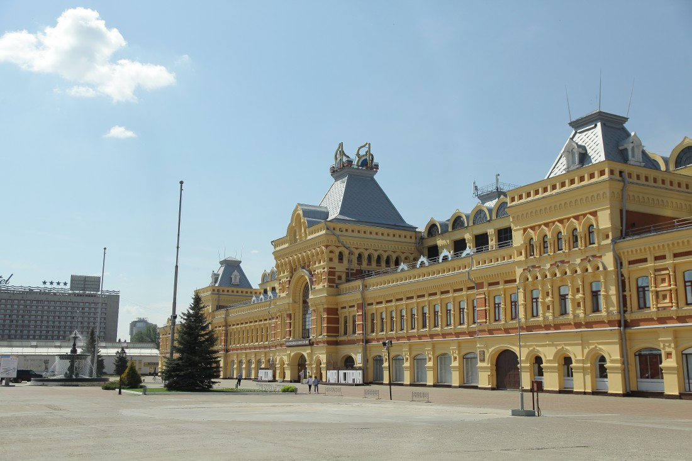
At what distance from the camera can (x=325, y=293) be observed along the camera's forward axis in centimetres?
6200

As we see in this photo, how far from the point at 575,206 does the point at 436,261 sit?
74.8 feet

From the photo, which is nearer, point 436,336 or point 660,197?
point 660,197

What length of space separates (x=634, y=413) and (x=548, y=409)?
12.6 ft

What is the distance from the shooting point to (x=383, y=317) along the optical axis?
5700 cm

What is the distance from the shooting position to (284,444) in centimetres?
1516

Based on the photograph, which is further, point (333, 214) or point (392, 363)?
point (333, 214)

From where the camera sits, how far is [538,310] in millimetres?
41375

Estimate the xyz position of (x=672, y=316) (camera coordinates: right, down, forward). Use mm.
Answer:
(16502, 4352, 33750)

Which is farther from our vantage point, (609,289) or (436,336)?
(436,336)

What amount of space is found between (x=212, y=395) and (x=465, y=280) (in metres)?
19.3

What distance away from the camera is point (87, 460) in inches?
502

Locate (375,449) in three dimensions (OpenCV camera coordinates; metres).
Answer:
(0.64, 4.71, 14.37)

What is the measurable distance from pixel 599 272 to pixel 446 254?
1661cm

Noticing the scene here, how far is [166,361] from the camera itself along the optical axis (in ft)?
152

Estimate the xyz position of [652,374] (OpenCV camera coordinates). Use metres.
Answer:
(16.00, 7.52, 34.88)

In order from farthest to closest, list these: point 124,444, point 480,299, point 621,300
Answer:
1. point 480,299
2. point 621,300
3. point 124,444

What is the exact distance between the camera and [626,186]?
3747 centimetres

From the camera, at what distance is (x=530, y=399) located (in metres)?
35.1

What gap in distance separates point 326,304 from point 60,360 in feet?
90.5

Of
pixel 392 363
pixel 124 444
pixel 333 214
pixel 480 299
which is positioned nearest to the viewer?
pixel 124 444

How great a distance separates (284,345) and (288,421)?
5033cm

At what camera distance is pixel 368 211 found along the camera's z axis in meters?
66.8
